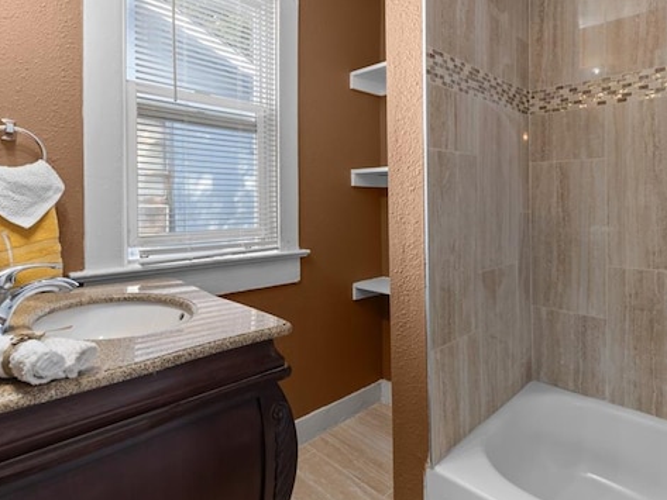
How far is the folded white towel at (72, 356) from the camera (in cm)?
72.6
